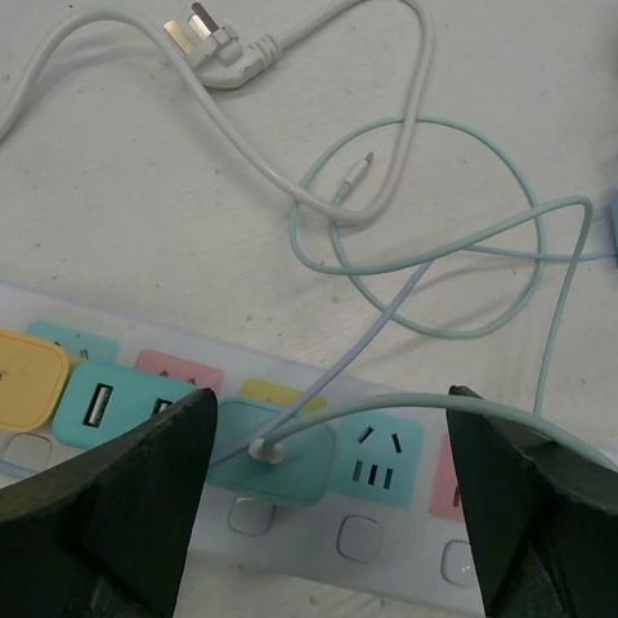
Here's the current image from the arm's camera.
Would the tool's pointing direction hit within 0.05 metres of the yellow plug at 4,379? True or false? False
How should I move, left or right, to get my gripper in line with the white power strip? Right
